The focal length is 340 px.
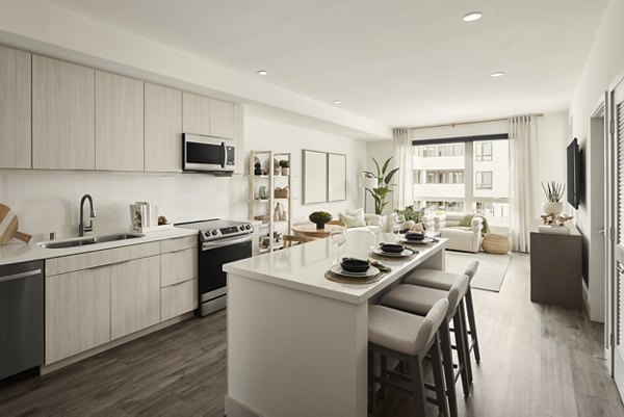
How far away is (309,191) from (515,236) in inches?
162

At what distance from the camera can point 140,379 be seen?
2371mm

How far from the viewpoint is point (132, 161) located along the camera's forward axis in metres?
3.17

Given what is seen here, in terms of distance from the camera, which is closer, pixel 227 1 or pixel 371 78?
pixel 227 1

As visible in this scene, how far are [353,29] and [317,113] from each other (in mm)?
2392

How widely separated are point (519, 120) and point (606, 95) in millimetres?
4505

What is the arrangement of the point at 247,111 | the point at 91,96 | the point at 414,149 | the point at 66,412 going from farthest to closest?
the point at 414,149
the point at 247,111
the point at 91,96
the point at 66,412

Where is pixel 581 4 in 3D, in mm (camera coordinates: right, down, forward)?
(1998, -1509, 2512)

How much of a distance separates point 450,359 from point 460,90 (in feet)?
13.1

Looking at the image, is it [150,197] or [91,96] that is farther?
[150,197]

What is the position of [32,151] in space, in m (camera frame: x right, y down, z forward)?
(-2.09, -0.43, 2.54)

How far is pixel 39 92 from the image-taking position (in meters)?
2.55

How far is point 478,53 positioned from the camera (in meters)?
3.40

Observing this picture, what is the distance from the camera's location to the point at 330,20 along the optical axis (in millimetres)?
2701

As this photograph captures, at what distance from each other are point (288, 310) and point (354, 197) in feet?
20.9

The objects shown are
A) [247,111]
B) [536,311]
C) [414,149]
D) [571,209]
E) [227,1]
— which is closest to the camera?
[227,1]

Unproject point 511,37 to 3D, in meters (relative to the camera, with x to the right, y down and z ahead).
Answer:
(1.79, -1.53, 3.04)

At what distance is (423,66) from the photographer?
12.3 ft

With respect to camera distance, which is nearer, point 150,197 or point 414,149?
point 150,197

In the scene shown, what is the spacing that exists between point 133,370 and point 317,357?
65.4 inches

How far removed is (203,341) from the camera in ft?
9.66

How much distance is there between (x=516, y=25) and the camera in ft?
9.23

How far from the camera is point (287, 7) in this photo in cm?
251
